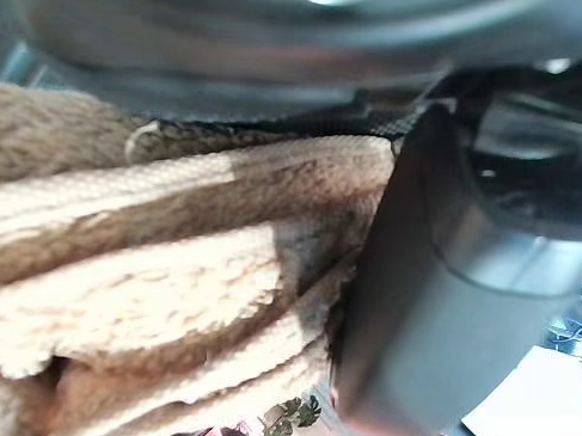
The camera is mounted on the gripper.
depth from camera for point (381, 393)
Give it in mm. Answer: 73 mm
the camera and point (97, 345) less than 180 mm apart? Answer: yes
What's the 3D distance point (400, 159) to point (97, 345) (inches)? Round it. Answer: 3 in
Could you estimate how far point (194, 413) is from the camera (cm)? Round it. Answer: 7 cm
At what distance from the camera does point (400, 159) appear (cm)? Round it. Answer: 7 cm
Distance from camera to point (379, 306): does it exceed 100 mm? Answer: no
